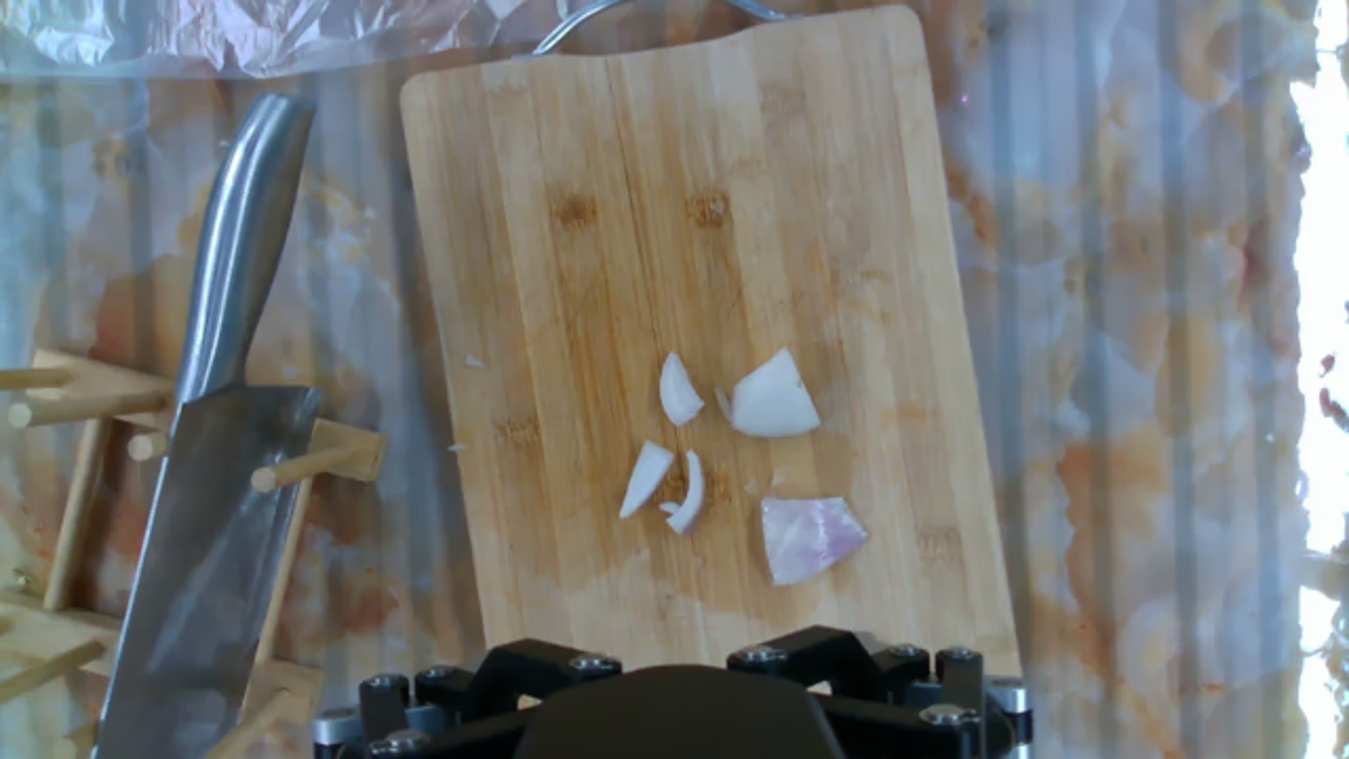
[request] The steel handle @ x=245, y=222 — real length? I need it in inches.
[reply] 4.5
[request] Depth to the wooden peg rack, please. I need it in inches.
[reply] 16.0
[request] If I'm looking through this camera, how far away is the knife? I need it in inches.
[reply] 15.1
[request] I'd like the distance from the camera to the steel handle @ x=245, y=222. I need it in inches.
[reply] 13.7
